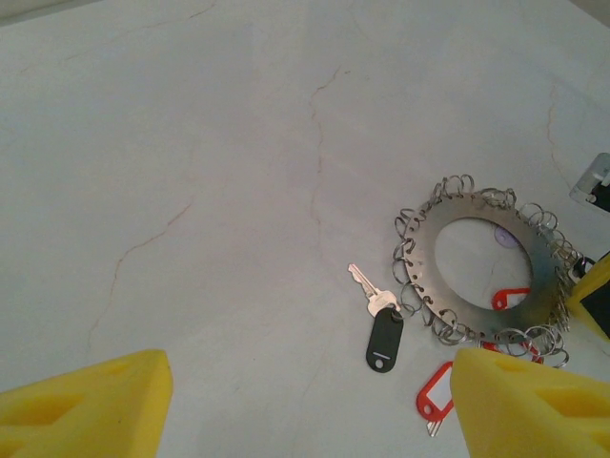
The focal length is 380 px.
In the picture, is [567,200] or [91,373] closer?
[91,373]

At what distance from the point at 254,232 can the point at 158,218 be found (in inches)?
3.05

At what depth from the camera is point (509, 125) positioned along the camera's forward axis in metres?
0.409

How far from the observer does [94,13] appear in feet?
1.302

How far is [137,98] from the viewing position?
0.353m

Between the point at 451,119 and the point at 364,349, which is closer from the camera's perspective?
the point at 364,349

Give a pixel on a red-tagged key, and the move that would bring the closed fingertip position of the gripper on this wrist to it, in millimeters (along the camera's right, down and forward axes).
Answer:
[433,390], offset (90, 82, 174)

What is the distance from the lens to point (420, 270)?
0.311 m

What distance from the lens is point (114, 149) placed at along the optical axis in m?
0.324

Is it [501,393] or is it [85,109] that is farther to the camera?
[85,109]

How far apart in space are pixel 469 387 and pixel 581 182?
0.750 feet

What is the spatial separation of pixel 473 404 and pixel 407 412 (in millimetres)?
200

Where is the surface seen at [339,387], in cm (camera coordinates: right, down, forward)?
(2.4, 11.1, 26.1)

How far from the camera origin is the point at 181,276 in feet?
0.922

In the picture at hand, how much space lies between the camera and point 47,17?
0.385 meters

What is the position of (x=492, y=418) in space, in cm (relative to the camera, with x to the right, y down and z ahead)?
(3.8, 3.8, 7.5)

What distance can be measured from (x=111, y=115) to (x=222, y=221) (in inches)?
5.91

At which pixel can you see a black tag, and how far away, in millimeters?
(384, 341), 278 millimeters

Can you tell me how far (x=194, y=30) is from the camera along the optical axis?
407 mm
